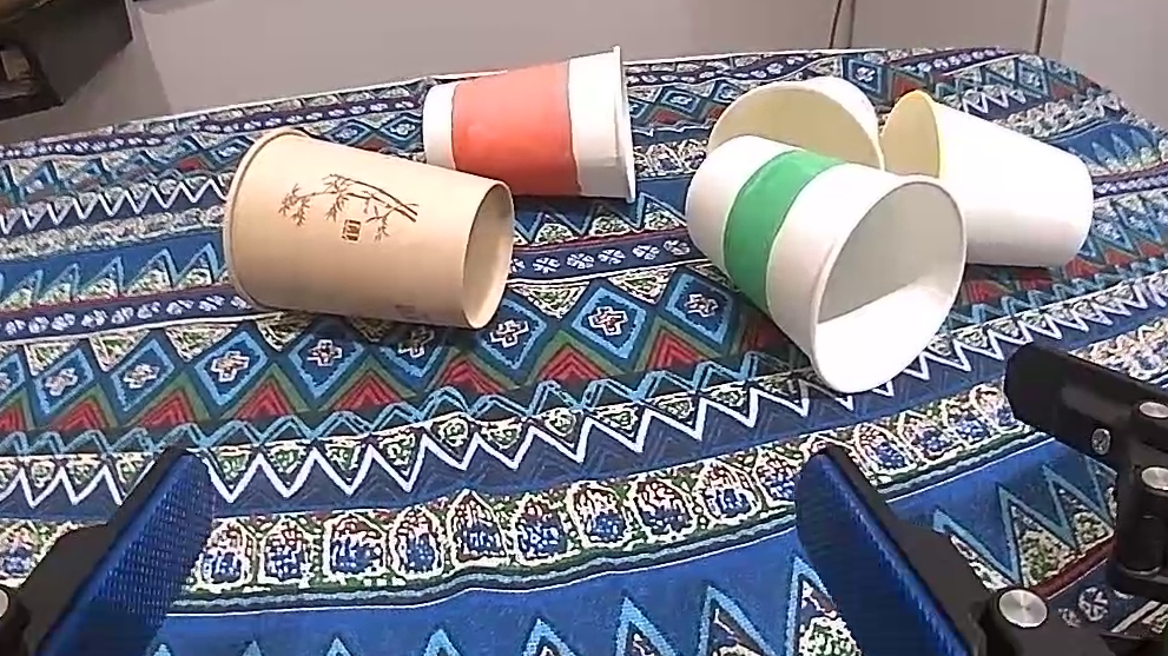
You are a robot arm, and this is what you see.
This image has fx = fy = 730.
<question>If I'm looking into the lens and want the green-banded white cup at (833, 256) moved next to the red-banded cup at (533, 126), do I move it to my right or left?
1. right 2. left</question>
<answer>1</answer>
<question>To get the red-banded cup at (533, 126) sliding toward the cream cup at (798, 120), which side of it do I hit, left or right, camera view?
1. right 2. left</question>
<answer>2</answer>
<question>Which vertical line of a 3x3 composition grid lies closer to the green-banded white cup at (833, 256): right or left?
1. left 2. right</question>
<answer>2</answer>
<question>With depth measured from the camera, does `depth(the green-banded white cup at (833, 256)) > depth(the red-banded cup at (533, 126))` hold?
1. yes 2. no</question>
<answer>2</answer>
